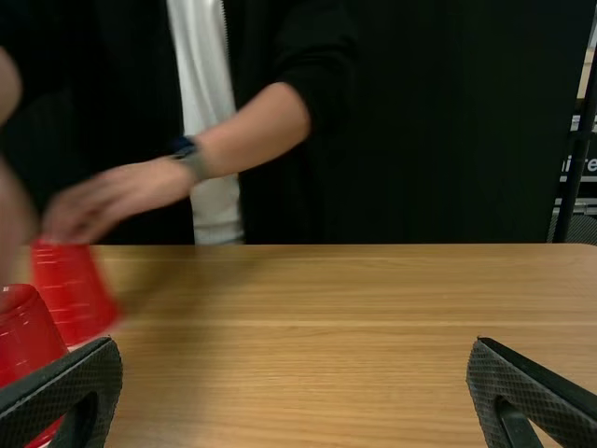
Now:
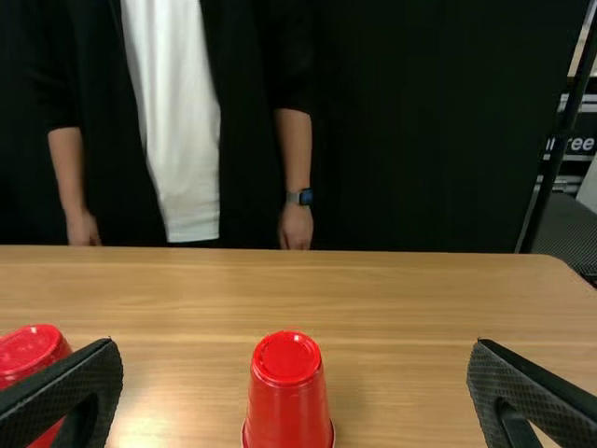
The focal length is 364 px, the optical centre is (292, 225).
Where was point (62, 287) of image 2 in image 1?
hidden
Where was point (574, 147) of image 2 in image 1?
[590, 167]
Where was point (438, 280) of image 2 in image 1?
[465, 267]
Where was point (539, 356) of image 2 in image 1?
[595, 336]
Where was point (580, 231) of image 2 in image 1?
out of view
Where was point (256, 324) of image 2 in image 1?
[263, 310]
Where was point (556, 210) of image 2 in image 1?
[579, 230]
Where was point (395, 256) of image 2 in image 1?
[415, 248]
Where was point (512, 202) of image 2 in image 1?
[535, 203]
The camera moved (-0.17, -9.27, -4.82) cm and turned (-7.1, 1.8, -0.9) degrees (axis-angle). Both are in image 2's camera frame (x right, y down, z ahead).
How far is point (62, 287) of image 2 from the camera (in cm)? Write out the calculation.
Match in image 1: hidden, so can't triangulate
Estimated depth ≈ 59.4 cm
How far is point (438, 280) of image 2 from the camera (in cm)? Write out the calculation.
Match in image 1: (465, 267)
Lens distortion: small
Corrected for the turn = (465, 267) rotated by (7.1, -1.8, 0.9) degrees = (450, 224)
Parallax in y = 224 - 280 = -56 px
Pixels from centre = 224 - 225 = -1 px
Depth = (focal length * move down - pixels from centre * move ahead) / parallax = (364 * (-9.27) - (-1) * (-4.82)) / (-56) = (-3374.28 - 4.82) / (-56) = -3379.1 / (-56) = 60.3 cm
